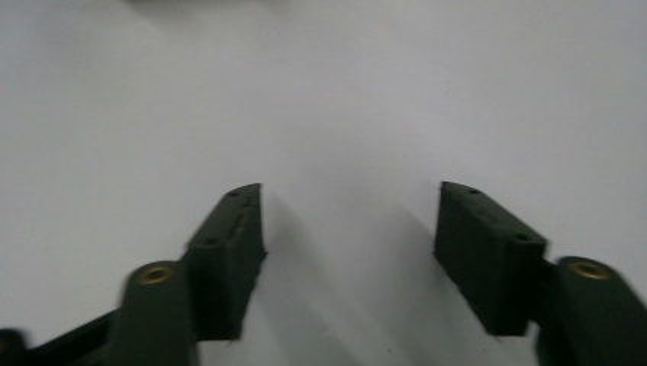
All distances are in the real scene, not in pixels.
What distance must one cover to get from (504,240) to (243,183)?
8.6 cm

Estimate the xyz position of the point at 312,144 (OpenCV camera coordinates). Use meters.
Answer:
(-0.004, -0.015, 0.128)

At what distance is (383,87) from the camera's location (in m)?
0.14

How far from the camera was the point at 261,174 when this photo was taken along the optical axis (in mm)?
122

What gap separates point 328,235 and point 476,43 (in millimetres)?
116

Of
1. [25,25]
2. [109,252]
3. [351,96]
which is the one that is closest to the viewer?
[109,252]

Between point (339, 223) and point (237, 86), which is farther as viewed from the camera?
point (237, 86)

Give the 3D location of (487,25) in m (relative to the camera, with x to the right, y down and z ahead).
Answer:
(0.079, -0.076, 0.159)

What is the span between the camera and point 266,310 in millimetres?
101

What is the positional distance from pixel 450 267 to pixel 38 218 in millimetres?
136

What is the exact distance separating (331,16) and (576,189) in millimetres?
128

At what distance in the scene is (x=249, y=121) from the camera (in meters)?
0.13

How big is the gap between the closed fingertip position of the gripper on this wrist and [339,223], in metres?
0.008

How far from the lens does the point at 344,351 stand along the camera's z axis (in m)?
0.10

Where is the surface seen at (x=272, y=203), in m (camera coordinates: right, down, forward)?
(-0.018, 0.007, 0.117)

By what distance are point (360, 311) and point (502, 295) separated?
45 mm

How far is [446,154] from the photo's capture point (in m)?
0.13

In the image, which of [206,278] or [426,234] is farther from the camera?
[426,234]

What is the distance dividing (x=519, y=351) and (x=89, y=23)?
217mm

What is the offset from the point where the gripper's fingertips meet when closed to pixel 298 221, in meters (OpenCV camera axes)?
(-0.017, 0.007, 0.001)

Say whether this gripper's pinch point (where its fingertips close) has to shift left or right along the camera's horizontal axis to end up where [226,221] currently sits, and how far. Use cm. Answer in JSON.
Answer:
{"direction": "left", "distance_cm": 3.0}

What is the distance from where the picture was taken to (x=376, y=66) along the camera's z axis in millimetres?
146

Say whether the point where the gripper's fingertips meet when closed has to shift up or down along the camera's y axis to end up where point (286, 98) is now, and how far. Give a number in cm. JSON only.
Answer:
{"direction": "up", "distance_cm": 4.1}

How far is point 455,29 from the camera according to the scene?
0.517 feet

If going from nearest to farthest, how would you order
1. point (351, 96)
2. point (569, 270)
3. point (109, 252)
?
point (569, 270)
point (109, 252)
point (351, 96)

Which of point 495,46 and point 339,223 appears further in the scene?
point 495,46

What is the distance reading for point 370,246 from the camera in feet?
0.36
